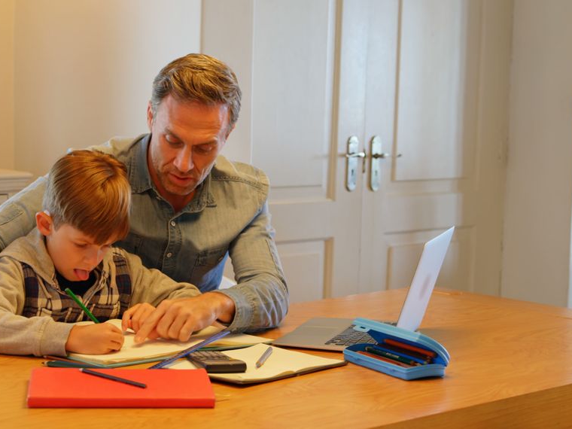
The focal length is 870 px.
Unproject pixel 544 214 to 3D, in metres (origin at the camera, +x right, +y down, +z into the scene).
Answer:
(1.12, 0.00, 3.88)

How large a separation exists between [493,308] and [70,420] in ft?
3.96

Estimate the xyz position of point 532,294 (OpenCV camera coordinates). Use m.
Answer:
(1.09, 0.36, 3.95)

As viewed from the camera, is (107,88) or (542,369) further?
(107,88)

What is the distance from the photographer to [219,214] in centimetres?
191

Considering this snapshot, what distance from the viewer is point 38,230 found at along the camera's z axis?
1571 mm

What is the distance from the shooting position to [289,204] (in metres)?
3.34

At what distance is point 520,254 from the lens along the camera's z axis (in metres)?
4.00

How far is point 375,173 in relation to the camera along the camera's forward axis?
3.60m

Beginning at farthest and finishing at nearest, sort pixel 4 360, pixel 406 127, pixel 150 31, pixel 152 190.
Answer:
pixel 406 127
pixel 150 31
pixel 152 190
pixel 4 360

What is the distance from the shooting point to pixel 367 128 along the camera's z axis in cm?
356

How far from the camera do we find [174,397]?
1.25m

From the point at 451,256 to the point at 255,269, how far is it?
2236 millimetres

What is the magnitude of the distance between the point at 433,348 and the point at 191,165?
61cm

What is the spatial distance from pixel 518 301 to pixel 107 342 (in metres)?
1.17

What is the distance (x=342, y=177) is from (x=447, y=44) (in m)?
0.80

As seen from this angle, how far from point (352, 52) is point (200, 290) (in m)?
1.70

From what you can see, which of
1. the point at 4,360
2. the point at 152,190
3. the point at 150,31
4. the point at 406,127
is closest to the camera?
the point at 4,360

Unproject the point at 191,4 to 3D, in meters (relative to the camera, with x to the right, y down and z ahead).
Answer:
(-0.31, -0.69, 2.87)

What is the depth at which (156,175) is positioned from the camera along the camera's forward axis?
190 centimetres

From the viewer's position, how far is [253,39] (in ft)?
10.2

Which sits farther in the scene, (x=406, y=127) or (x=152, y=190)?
(x=406, y=127)
